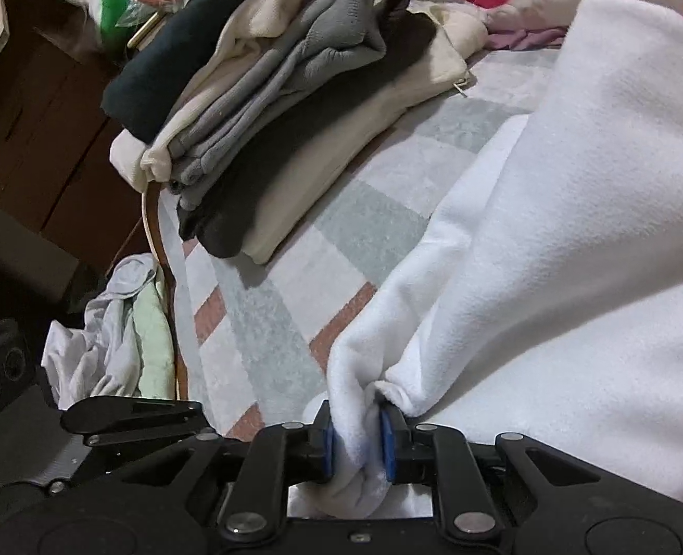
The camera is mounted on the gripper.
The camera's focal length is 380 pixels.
Checking the spot at pixel (232, 311) against the spot at pixel (375, 247), the farther from the camera turns out to be the spot at pixel (232, 311).
The range from the camera to the spot at pixel (397, 347) is 15.0 centimetres.
Looking through the camera, the spot at pixel (75, 274) is about 123.7 centimetres away.
The spot at pixel (346, 291) sits 30.6 centimetres from the camera.
The spot at pixel (537, 76) lies at roughly 29.8 centimetres from the camera.
